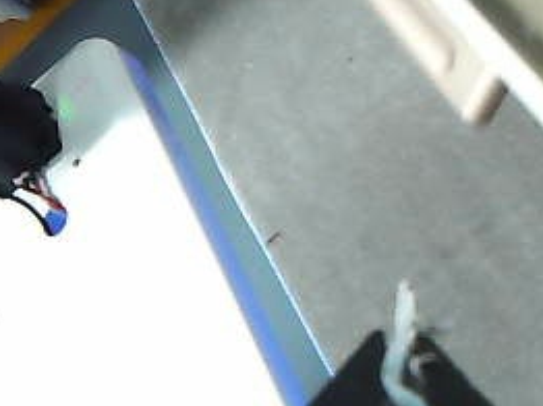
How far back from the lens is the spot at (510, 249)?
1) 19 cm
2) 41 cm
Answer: 2) 41 cm
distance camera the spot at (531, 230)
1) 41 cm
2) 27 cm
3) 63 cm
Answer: 1) 41 cm
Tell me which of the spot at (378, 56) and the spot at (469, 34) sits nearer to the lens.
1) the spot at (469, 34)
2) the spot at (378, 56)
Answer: 1) the spot at (469, 34)
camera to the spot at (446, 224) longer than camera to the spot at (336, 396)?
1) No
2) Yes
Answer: 2) Yes
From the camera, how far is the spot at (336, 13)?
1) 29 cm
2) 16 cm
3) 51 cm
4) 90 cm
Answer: 3) 51 cm
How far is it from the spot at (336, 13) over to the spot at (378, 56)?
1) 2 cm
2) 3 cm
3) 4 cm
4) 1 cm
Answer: 3) 4 cm
